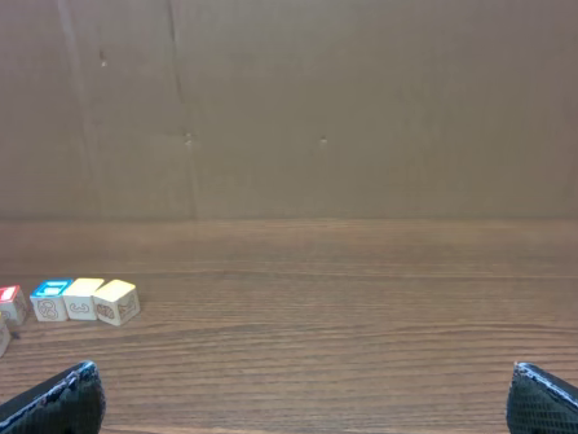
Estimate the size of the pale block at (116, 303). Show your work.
Actual size ≈ 4.3 cm
Opposite edges: (112, 282), (121, 325)
Size in the image = √((121 - 112)² + (325 - 282)²) = 44 px
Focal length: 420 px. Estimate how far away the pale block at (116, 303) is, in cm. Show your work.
Distance = focal length · actual size / size in the image = 420 · 4.3 / 44 = 41.0 cm
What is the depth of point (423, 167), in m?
0.592
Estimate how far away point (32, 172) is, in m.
0.616
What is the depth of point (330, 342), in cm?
38.1
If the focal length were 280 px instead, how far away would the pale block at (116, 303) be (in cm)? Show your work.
Distance = focal length · actual size / size in the image = 280 · 4.3 / 44 = 27.4 cm
